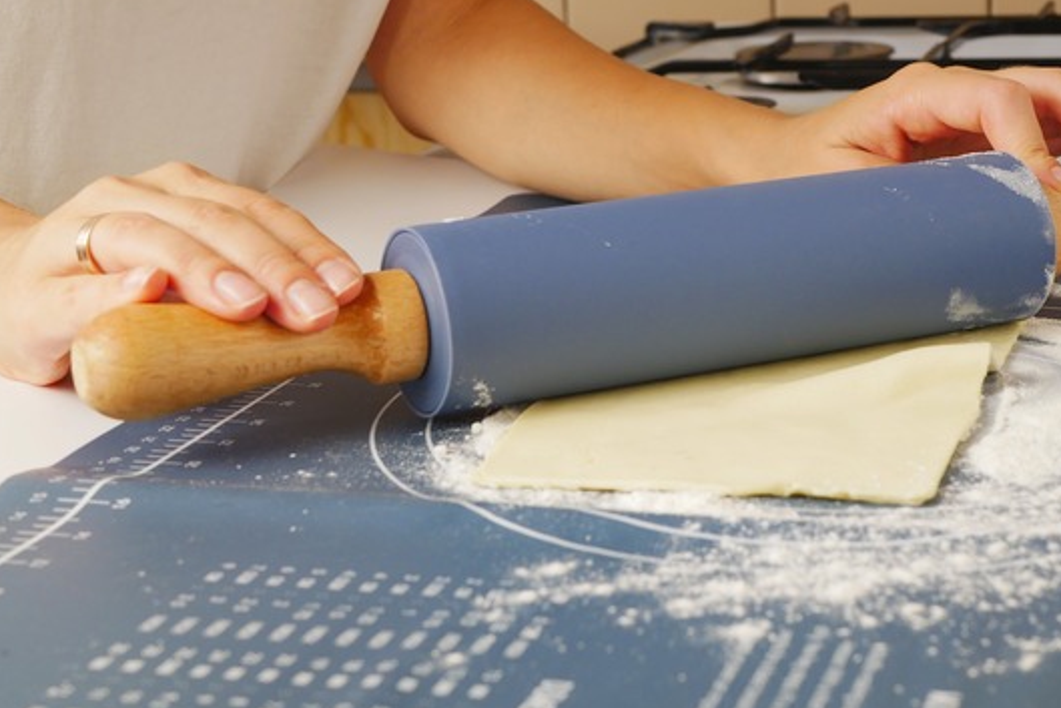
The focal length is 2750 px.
Q1. What's the depth to the pastry dough @ [767, 426], in cm? Tell me briefly.
A1. Looks like 80.0 centimeters.

Q2. What's the depth to the wooden rolling pin handle @ [243, 351], in cm? Tell me briefly.
A2. The camera is 79.2 centimeters from the wooden rolling pin handle @ [243, 351].

Q3. I want to know how far the spot at [291, 402] is from the camera. I need it in cm. Tell me briefly.
A3. I'd say 85.2 centimeters.

Q4. How much distance separates the camera from the rolling pin @ [674, 281], in cm? Tell me briefly.
A4. Maybe 82.9 centimeters.

